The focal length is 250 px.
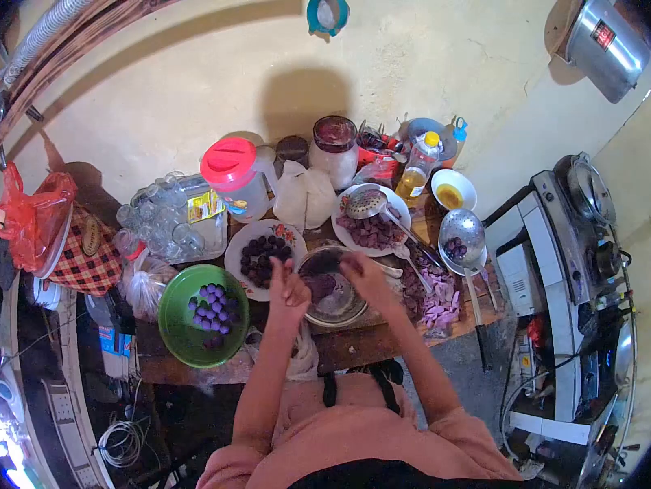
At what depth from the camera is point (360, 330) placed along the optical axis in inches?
22.31

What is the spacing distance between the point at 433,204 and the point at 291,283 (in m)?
0.522

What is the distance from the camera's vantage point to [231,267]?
1.954 feet

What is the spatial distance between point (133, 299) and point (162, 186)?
0.343 m

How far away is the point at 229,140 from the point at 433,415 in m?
0.681

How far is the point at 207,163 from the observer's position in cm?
47.8

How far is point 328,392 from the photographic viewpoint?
16.01 inches

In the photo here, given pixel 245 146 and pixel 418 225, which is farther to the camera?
pixel 418 225

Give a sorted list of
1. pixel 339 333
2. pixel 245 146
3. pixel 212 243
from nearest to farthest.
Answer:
pixel 245 146, pixel 339 333, pixel 212 243

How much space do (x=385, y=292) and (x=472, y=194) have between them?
47.6 cm

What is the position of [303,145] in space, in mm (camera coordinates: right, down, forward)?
(-57, -259, 622)

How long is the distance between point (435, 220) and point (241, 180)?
0.552 metres

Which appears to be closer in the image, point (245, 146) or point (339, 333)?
point (245, 146)

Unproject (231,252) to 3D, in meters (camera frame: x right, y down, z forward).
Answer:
(-0.241, 0.020, 0.613)

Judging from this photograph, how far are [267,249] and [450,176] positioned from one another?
0.580 m

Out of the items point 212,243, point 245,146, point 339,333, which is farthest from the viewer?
point 212,243

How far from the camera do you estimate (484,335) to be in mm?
1278

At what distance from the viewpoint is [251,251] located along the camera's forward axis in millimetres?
623

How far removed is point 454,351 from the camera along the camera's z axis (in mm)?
1210

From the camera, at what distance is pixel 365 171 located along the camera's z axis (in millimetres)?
671

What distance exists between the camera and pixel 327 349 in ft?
1.799

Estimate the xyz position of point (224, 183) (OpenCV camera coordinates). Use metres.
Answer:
(-0.219, -0.131, 0.499)
